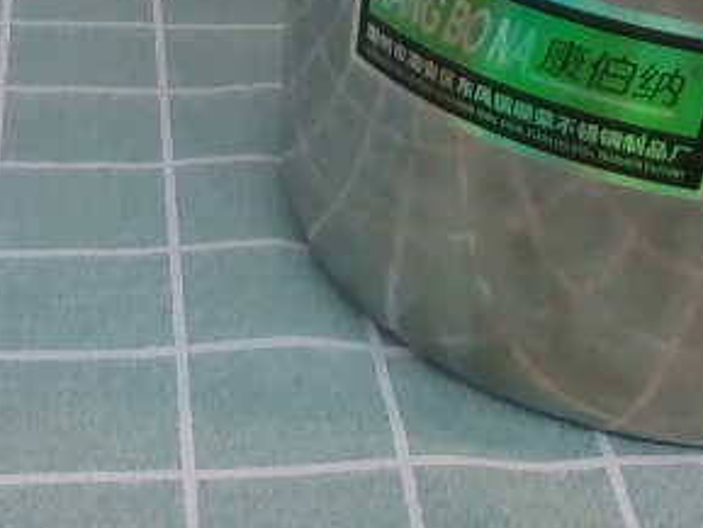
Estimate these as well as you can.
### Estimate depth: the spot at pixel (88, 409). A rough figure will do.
around 0.35 metres

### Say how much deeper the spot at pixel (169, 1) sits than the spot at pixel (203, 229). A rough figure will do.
around 0.11 metres

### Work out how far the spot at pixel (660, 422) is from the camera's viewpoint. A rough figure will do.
around 0.36 metres

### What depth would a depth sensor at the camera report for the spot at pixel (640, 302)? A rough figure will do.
around 0.34 metres

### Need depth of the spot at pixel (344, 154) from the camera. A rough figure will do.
around 0.36 metres

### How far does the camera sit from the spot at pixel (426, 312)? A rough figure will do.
around 0.36 metres

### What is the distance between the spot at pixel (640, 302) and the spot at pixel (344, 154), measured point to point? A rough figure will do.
around 0.08 metres

